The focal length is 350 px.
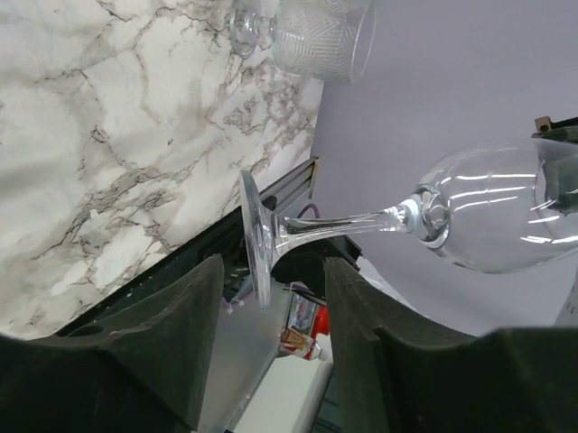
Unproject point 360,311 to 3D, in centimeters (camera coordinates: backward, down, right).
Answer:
(-8.6, 2.2, 1.7)

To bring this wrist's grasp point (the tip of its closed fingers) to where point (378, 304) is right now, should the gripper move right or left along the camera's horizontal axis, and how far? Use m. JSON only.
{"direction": "right", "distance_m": 0.029}

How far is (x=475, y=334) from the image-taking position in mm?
733

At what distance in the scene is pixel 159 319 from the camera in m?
0.081

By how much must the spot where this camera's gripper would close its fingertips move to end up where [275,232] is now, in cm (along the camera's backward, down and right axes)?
(-2.6, -1.3, -0.1)

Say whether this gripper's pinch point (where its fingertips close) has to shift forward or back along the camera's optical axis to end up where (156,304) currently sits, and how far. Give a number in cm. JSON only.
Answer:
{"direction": "back", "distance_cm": 5.7}

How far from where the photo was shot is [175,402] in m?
0.085

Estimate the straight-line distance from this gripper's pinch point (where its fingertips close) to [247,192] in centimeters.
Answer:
3.9

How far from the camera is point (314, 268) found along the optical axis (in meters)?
0.403

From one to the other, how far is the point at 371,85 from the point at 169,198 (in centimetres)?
46.4

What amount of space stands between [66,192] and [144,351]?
0.176m

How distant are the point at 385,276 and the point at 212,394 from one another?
1.358 ft

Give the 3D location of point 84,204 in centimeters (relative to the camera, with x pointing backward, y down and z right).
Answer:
(-21.9, -1.0, -12.9)

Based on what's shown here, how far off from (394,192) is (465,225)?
515 millimetres

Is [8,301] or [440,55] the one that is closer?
[8,301]

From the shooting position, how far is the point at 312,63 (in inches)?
11.63

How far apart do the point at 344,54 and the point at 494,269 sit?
7.49 inches

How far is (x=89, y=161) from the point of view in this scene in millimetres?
213

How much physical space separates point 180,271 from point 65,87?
0.699 ft

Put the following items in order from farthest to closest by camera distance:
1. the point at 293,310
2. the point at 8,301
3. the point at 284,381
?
1. the point at 284,381
2. the point at 293,310
3. the point at 8,301

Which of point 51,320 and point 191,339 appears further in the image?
point 51,320

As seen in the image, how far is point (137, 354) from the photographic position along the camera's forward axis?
0.209 ft

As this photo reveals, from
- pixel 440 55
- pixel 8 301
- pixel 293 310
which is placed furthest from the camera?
pixel 293 310

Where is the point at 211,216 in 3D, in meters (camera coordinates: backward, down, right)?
(-0.384, -0.005, -0.086)

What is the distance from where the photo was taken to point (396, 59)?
1.955 feet

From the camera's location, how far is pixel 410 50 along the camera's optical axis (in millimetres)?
584

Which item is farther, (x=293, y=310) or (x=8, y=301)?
(x=293, y=310)
